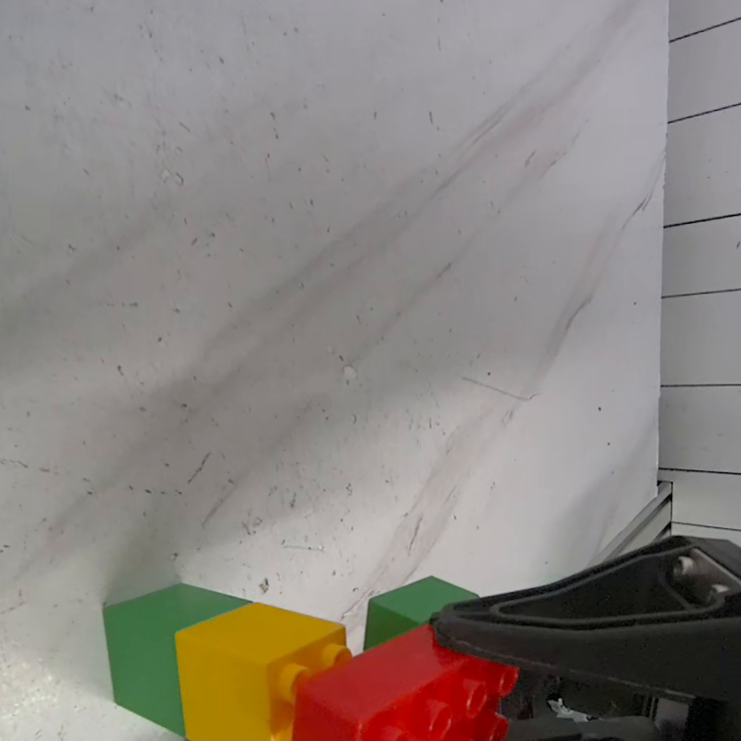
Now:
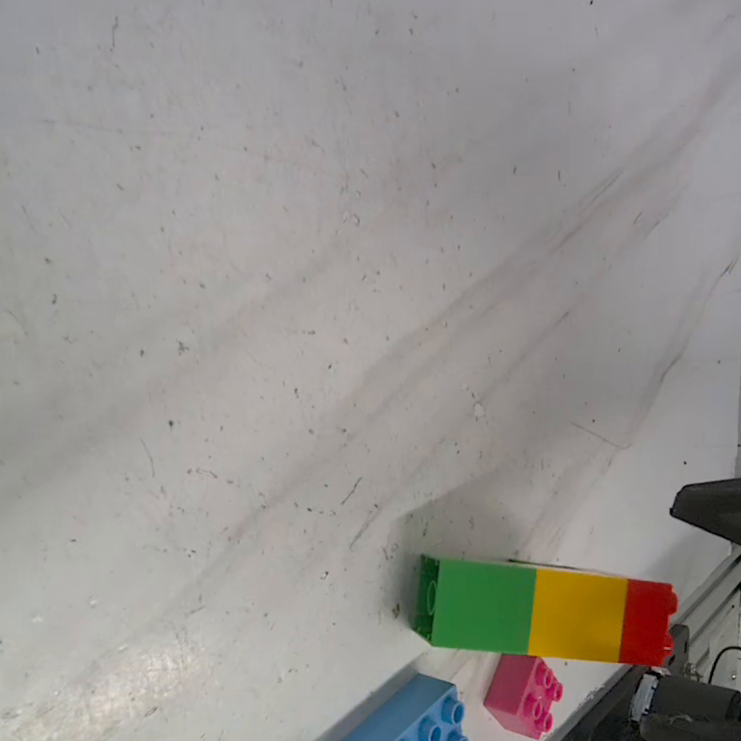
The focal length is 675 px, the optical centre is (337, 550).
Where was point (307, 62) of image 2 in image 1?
[99, 8]
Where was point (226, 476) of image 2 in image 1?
[41, 465]
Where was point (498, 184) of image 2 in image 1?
[356, 132]
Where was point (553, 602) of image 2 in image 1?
moved
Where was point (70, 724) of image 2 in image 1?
out of view
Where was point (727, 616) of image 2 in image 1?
hidden
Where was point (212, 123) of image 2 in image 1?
out of view
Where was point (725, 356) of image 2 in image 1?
[643, 296]
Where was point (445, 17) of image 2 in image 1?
out of view
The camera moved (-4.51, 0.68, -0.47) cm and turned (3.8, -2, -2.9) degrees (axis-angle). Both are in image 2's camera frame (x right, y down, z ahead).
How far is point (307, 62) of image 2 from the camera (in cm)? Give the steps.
Same point in image 1: (99, 8)
Lens distortion: small, but non-square pixels can throw off triangulation
Depth ≈ 21.1 cm
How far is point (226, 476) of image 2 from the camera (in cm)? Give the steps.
Same point in image 1: (41, 465)
Lens distortion: small
With the camera's turn undone = (41, 465) rotated by (-3.8, 2, 2.9) degrees = (74, 497)
Parallax in x = 74 − 226 = -152 px
Pixels from centre = 74 − 337 = -263 px
Depth = (focal length × move right − pixels from centre × move ahead) / parallax = (675 × (-4.51) − (-263) × (-0.47)) / (-152) = (-3044.25 − 123.61) / (-152) = -3167.86 / (-152) = 20.8 cm
